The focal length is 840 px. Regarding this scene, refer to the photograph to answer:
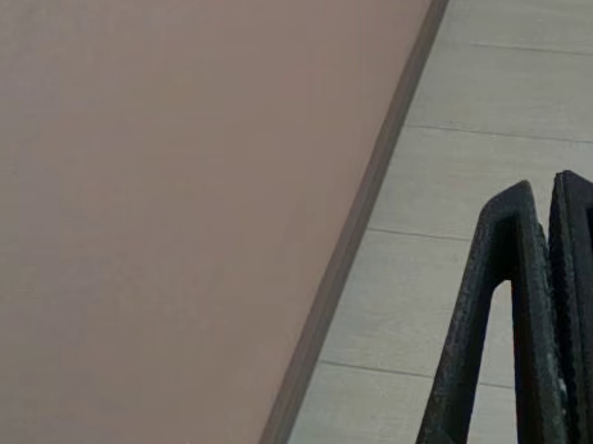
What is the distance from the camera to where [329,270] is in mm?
937

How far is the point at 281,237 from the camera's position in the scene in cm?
79.9

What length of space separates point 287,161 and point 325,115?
0.353 feet

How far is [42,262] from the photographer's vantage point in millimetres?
478

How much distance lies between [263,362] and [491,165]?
1.478 feet

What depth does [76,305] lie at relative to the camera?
1.678ft

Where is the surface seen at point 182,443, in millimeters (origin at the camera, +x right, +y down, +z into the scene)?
(-80, 165, 654)

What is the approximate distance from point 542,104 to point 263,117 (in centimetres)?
55.6

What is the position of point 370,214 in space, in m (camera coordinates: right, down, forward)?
(0.096, -0.010, 1.038)

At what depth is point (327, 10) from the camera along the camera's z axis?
85.1 cm

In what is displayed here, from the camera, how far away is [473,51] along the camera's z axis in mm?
1251

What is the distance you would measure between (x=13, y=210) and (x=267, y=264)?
1.119 ft

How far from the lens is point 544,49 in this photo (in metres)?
1.228

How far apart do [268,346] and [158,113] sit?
29.4 centimetres

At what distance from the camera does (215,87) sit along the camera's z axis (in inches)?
25.49

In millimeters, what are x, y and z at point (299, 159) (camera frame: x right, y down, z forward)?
(8, -60, 822)

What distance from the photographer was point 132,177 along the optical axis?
55.3 cm
